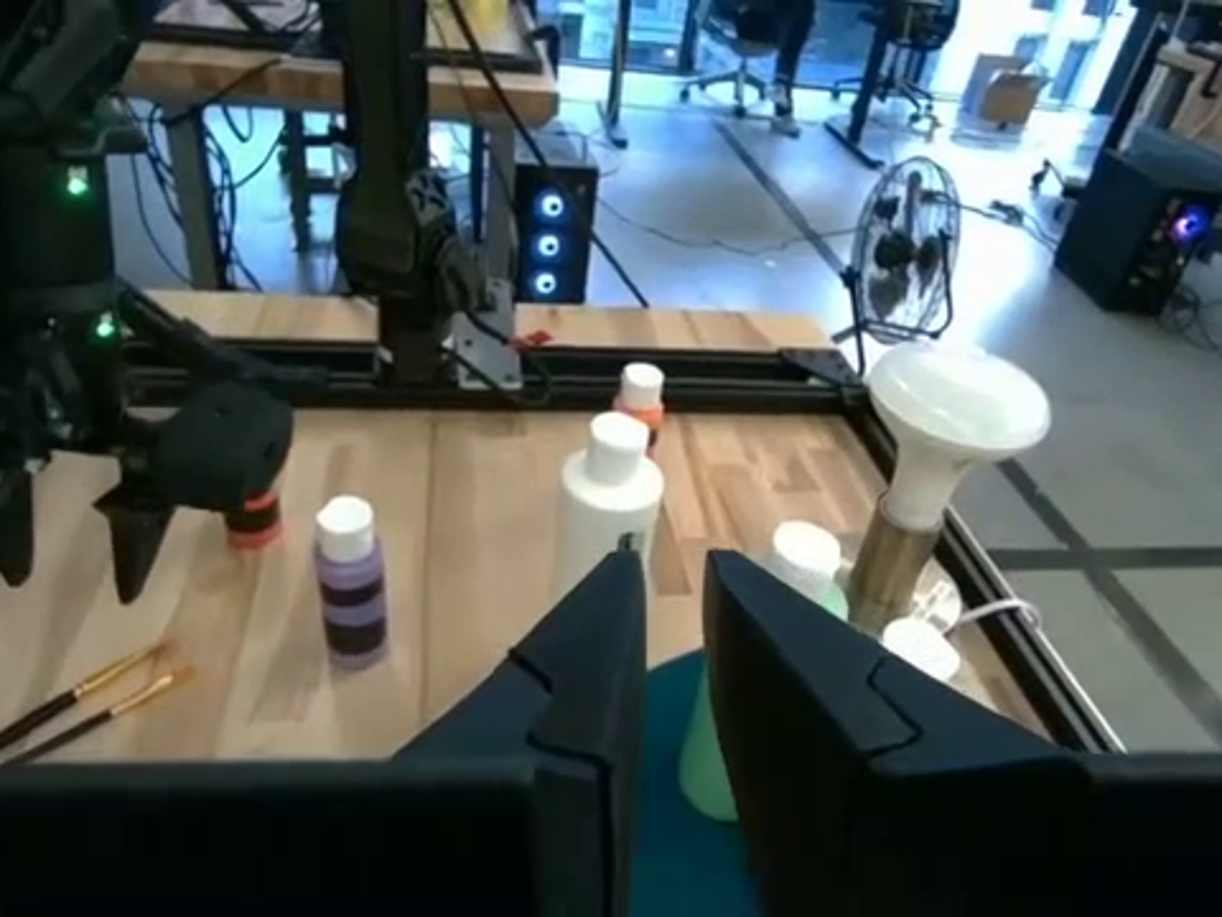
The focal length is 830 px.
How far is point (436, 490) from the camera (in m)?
0.578
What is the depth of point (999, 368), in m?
0.442
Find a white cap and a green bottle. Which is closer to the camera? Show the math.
White cap: at (347, 513), depth ~ 40.4 cm
Green bottle: at (805, 556), depth ~ 32.2 cm
Compare the depths: 32.2 < 40.4
Closer: green bottle
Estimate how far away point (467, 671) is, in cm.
45.9
